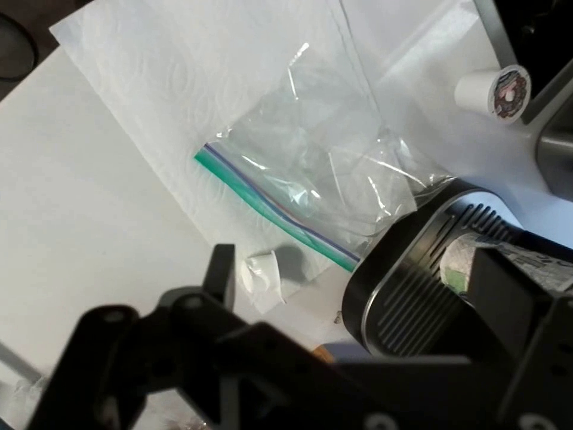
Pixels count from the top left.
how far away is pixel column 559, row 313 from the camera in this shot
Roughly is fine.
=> About 0.11 metres.
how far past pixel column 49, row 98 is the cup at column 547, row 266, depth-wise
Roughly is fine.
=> About 0.07 metres.
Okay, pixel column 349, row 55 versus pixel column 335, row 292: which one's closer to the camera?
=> Pixel column 349, row 55.
